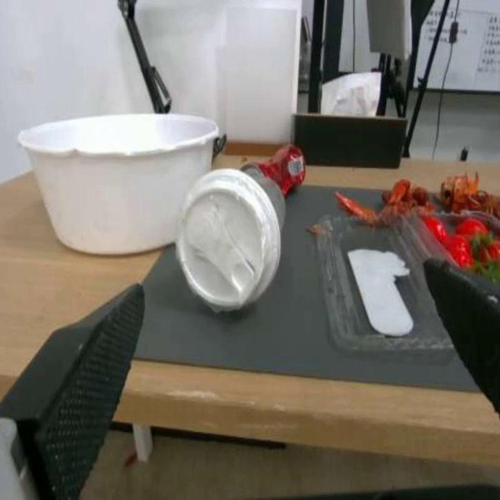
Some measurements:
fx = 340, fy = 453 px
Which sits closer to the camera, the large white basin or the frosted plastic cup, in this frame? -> The frosted plastic cup
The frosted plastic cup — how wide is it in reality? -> 8.3 centimetres
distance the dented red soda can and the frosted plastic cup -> 26.2 centimetres
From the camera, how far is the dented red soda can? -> 50.3 centimetres
